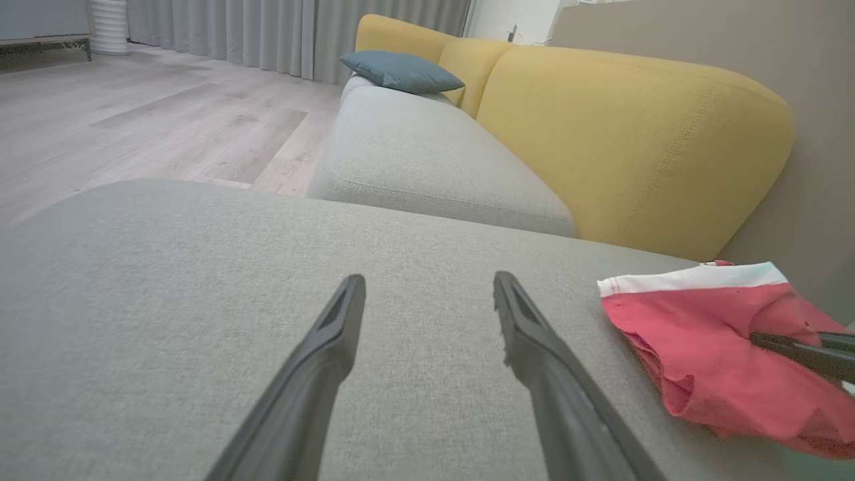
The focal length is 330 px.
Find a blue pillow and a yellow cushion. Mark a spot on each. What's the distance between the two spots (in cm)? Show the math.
Blue pillow: at (405, 72), depth ≈ 152.1 cm
Yellow cushion: at (651, 135), depth ≈ 60.6 cm
Difference across the image ≈ 82.4 cm
Depth difference = 152.1 − 60.6 = 91.5 cm
Total distance = √(difference across the image² + depth difference²) = √(82.4² + 91.5²) = 123.1 cm
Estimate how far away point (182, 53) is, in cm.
285.4
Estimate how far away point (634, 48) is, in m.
1.074
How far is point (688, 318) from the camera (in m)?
0.270
